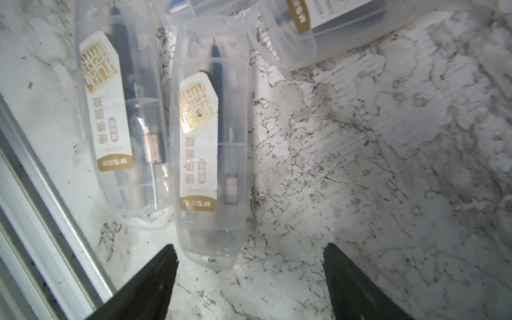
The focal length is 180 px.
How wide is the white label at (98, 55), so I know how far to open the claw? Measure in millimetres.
22 millimetres
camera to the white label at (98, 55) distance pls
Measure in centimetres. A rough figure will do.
10 centimetres
